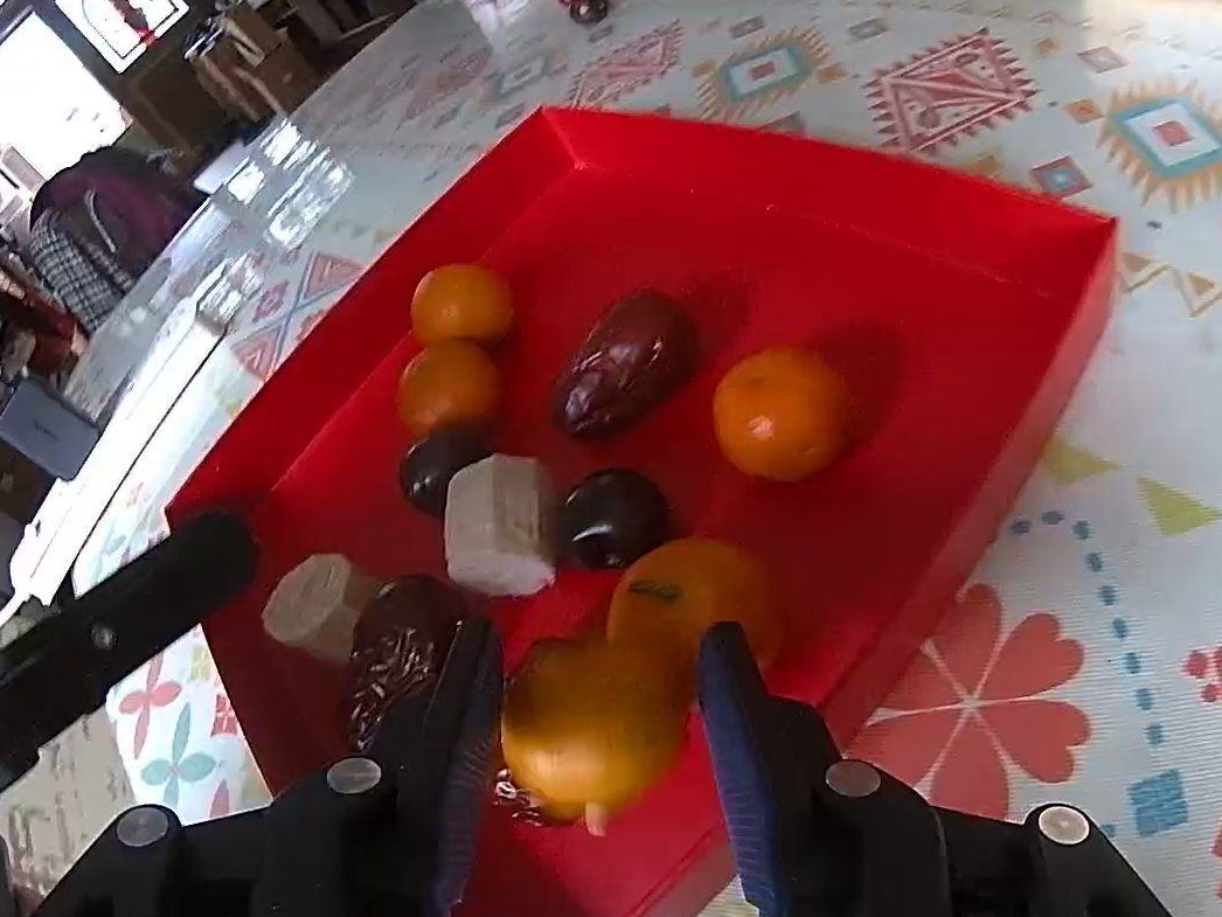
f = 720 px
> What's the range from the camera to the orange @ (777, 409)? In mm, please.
about 155 mm
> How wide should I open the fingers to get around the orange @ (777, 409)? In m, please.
about 0.031 m
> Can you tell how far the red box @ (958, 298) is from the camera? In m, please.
about 0.177 m
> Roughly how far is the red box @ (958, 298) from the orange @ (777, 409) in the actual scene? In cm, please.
about 7.2 cm
